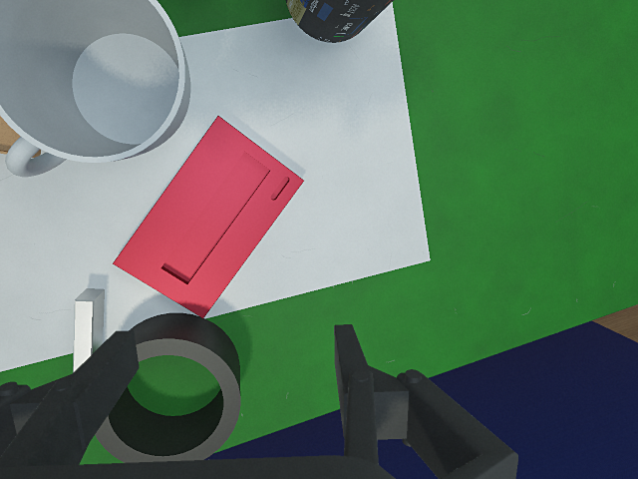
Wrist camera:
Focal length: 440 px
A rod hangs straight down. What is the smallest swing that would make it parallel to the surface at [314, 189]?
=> approx. 90°
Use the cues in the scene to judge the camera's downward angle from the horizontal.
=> approx. 74°
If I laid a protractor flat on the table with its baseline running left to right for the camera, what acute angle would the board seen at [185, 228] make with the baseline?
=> approx. 53°
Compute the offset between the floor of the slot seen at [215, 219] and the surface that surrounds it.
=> approx. 0.7 centimeters
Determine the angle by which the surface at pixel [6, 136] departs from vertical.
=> approx. 90°
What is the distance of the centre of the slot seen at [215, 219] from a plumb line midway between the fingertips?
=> approx. 2.7 centimeters
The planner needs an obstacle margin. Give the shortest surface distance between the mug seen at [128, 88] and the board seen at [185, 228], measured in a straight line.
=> approx. 1.6 centimeters
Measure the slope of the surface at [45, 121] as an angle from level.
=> approx. 86°
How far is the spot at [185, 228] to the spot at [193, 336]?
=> approx. 7.6 centimeters
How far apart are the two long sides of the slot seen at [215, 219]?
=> approx. 2.2 centimeters
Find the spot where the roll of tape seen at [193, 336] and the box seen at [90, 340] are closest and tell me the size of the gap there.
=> approx. 0.5 centimeters
